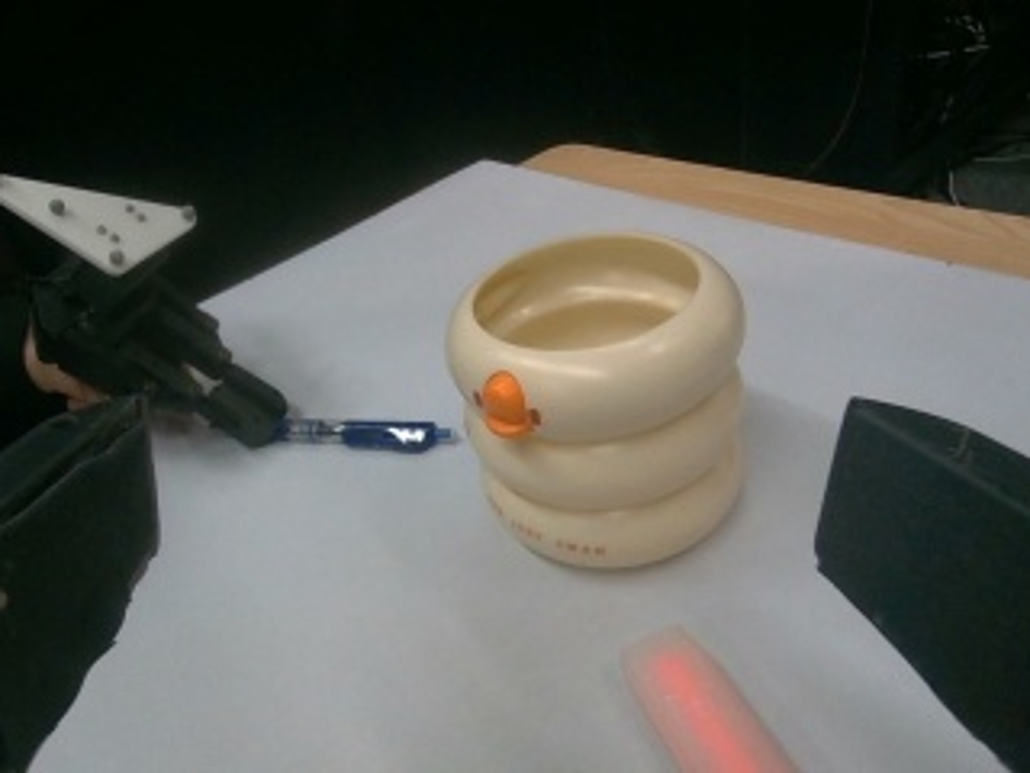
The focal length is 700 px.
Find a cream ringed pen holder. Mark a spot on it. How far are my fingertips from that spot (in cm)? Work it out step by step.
Where the fingertips would meet: pixel (469, 427), depth ~ 11.2 cm
Cream ringed pen holder: pixel (545, 365), depth ~ 21.6 cm
Ahead = object depth - fingertip depth = 21.6 - 11.2 = 10.4 cm
Right of the fingertips ~ 3.2 cm
Down from the fingertips ~ -1.3 cm
Total distance = sqrt(ahead**2 + right**2 + down**2) = sqrt(10.4**2 + 3.2**2 + (-1.3)**2) = 11.0 cm
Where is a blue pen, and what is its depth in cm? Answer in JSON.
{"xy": [384, 436], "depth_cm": 35.7}
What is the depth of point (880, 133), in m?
1.389
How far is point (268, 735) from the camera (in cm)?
24.9
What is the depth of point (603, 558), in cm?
25.3
